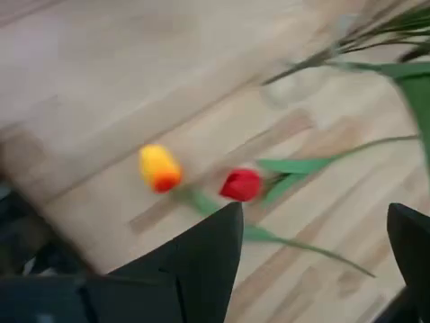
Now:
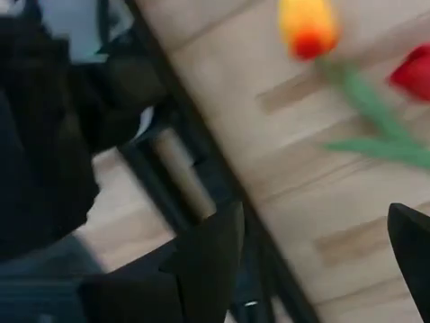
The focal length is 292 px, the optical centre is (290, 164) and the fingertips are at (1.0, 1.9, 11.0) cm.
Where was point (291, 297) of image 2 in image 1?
out of view
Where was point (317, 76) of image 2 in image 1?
[173, 199]
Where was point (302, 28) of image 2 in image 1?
[160, 172]
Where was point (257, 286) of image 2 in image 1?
out of view
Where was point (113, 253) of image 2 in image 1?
out of view
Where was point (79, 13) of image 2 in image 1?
out of view
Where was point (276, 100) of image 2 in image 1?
[146, 221]
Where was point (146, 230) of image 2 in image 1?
out of view
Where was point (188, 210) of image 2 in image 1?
out of view
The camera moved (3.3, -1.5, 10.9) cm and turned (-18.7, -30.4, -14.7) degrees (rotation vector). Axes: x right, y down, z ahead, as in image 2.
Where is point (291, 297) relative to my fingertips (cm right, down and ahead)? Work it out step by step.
Same point in image 1: out of view, so can't triangulate
Depth by eye ≈ 27.6 cm
Right of the camera = (x - centre x) · depth / focal length = (291 - 290) · 27.6 / 292 = 0.1 cm
Down from the camera = (y - centre y) · depth / focal length = (297 - 164) · 27.6 / 292 = 12.6 cm
From the fingertips = (right, down, depth) - fingertips = (0.1, 12.6, 27.6) - (1.0, 1.9, 11.0) = (-0.9, 10.7, 16.6) cm
Between the fingers? no
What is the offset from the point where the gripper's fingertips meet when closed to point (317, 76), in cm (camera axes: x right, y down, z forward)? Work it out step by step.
Same point in image 1: (173, 199)
Lens distortion: small, but there's too little parallax to triangulate reliably
Depth by eye ≈ 20.3 cm
Right of the camera = (x - centre x) · depth / focal length = (317 - 290) · 20.3 / 292 = 1.9 cm
Down from the camera = (y - centre y) · depth / focal length = (76 - 164) · 20.3 / 292 = -6.1 cm
From the fingertips = (right, down, depth) - fingertips = (1.9, -6.1, 20.3) - (1.0, 1.9, 11.0) = (0.9, -8.0, 9.3) cm
Between the fingers? no
